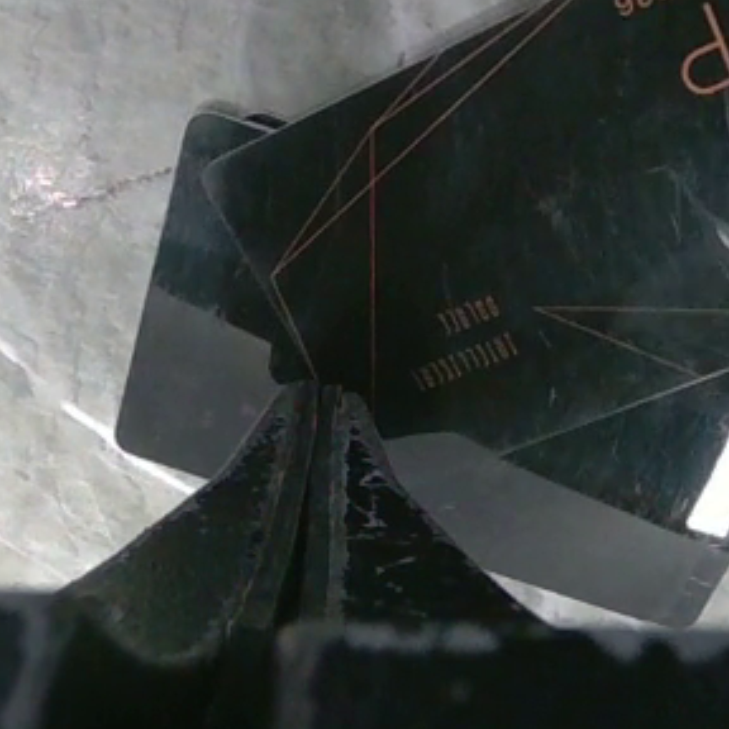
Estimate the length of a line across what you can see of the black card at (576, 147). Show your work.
Actual size ≈ 5.4 cm
Endpoints: (513, 15), (692, 385)
Size in the image = √((692 − 513)² + (385 − 15)²) = 411 px
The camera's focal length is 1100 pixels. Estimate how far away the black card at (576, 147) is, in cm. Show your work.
Depth = focal length × actual size ÷ size in the image = 1100 × 5.4 ÷ 411 = 14.5 cm
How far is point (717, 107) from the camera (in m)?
0.13
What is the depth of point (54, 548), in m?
0.17
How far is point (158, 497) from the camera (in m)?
0.17
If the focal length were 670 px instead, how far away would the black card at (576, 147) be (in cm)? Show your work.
Depth = focal length × actual size ÷ size in the image = 670 × 5.4 ÷ 411 = 8.8 cm
